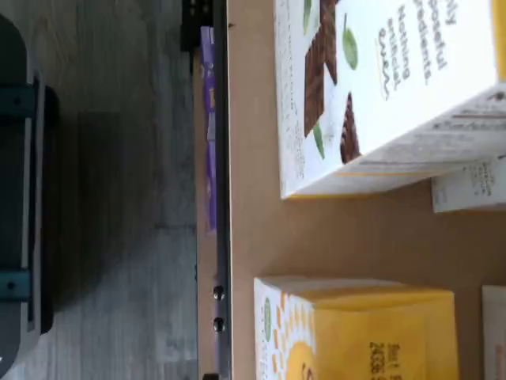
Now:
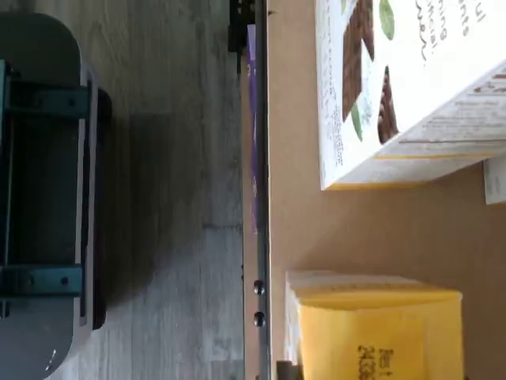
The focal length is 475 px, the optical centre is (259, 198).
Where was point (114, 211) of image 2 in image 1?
[61, 212]
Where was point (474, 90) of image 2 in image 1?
[433, 126]
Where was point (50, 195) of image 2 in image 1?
out of view
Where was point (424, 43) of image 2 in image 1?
[386, 78]
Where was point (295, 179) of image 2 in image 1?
[256, 188]
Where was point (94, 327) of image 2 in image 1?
[42, 331]
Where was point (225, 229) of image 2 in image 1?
[178, 230]
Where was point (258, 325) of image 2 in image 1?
[217, 330]
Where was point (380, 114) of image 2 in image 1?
[343, 136]
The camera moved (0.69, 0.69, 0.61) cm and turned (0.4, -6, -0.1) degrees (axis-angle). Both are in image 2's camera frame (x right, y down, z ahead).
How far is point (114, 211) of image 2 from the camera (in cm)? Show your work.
In image 1: (61, 212)
Lens distortion: small
Corrected for the turn = (61, 212) rotated by (-0.4, 6, 0.1) degrees = (117, 214)
Shift in x = 117 - 114 = 3 px, too small to triangulate
Depth by eye ≈ 98.0 cm
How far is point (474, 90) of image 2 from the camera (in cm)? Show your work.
In image 1: (433, 126)
Lens distortion: small
Corrected for the turn = (433, 126) rotated by (-0.4, 6, 0.1) degrees = (492, 127)
Shift in y = 127 - 90 = 37 px
Pixels from centre = 127 - 198 = -71 px
Depth = (focal length * move down - pixels from centre * move ahead) / shift = (475 * 0.69 - (-71) * 0.61) / 37 = (327.75 - (-43.31)) / 37 = 371.06 / 37 = 10.0 cm
